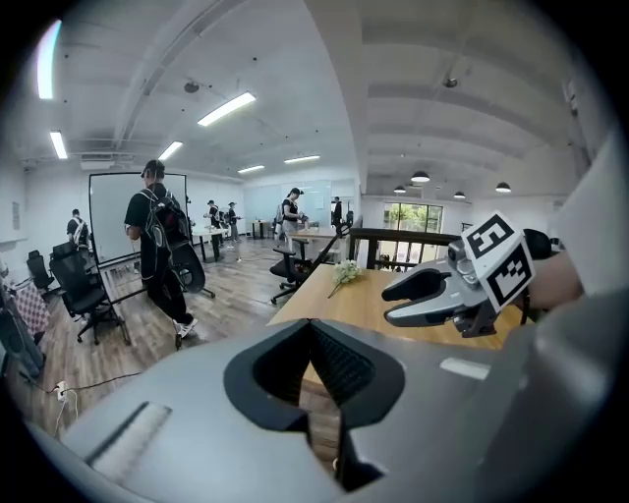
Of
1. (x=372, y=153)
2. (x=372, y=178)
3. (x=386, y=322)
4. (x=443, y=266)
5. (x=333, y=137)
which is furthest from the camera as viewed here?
(x=372, y=178)

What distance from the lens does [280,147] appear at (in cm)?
484.9

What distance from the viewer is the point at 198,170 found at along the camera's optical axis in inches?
167.91

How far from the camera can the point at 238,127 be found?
10.670 ft

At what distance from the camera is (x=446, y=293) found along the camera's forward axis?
0.137 metres

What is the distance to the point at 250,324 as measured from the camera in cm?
143.6

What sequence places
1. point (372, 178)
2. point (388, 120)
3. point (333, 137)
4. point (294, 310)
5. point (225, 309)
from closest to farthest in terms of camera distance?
point (294, 310) → point (225, 309) → point (388, 120) → point (333, 137) → point (372, 178)

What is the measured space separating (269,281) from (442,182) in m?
8.311

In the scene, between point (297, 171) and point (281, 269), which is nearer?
point (281, 269)

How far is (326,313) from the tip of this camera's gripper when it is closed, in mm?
475

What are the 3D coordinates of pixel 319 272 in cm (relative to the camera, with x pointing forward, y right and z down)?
(92.2, 5.4, 14.5)

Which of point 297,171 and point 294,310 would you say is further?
point 297,171

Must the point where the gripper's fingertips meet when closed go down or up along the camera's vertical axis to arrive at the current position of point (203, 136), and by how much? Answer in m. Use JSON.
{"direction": "up", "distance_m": 3.510}

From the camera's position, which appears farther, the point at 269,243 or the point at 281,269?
the point at 269,243

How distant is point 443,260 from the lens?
0.178 meters

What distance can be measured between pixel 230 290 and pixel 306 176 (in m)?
5.184

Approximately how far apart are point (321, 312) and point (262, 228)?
19.830 feet

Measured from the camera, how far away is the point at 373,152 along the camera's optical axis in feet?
15.678

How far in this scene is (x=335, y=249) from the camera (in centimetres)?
331.3

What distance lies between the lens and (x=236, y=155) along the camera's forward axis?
504.1 cm

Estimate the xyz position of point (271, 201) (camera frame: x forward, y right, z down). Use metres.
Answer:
(5.999, -1.675, -2.025)

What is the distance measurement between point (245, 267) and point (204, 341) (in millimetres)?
1996

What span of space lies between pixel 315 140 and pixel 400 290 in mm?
5698

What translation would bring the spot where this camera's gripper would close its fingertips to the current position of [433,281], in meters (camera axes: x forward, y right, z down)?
(0.071, 0.174, -0.006)

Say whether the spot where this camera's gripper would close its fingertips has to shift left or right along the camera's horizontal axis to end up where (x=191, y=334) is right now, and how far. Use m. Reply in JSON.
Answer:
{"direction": "left", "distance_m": 1.252}

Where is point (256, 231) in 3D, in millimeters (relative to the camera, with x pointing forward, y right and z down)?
(6245, -2424, -802)

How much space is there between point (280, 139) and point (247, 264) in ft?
13.816
